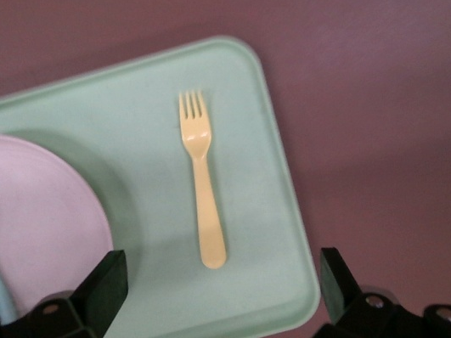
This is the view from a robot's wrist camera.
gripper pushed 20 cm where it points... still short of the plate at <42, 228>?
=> No
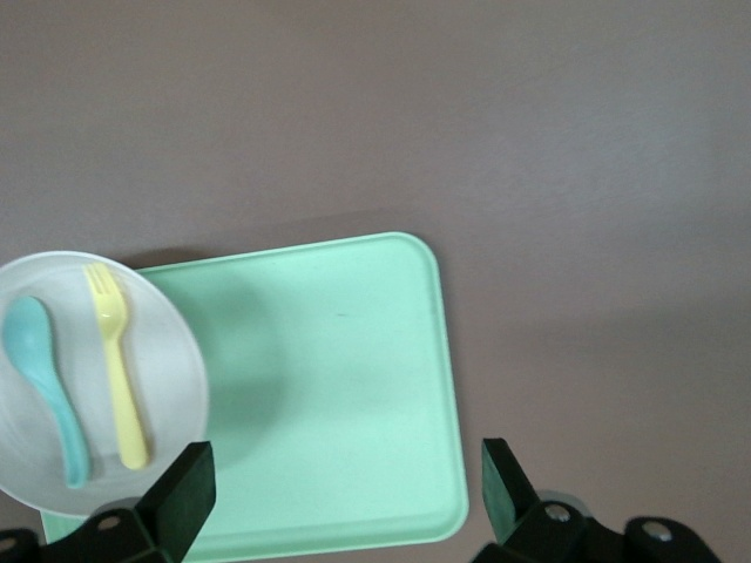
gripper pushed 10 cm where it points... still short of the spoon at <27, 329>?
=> Yes
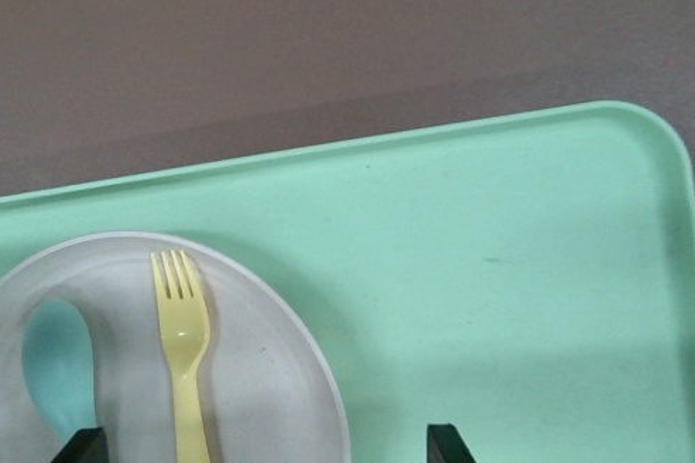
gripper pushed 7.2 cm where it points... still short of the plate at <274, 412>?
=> Yes
